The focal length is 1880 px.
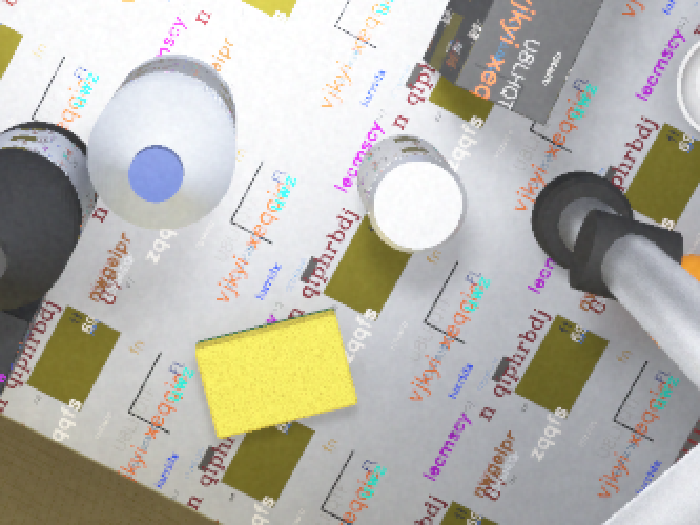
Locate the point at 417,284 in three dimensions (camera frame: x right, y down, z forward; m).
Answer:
(0.049, 0.016, 1.369)

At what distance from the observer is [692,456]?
2.813 ft

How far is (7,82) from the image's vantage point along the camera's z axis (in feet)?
4.348

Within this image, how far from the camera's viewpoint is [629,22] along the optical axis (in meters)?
1.343

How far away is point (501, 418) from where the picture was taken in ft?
4.566

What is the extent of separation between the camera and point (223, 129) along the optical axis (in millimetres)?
1102

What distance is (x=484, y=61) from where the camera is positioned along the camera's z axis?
114.0 cm

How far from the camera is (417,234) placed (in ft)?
4.063

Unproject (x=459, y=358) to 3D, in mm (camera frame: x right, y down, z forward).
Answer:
(80, 70, 1381)

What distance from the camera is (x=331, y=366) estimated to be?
4.417 feet
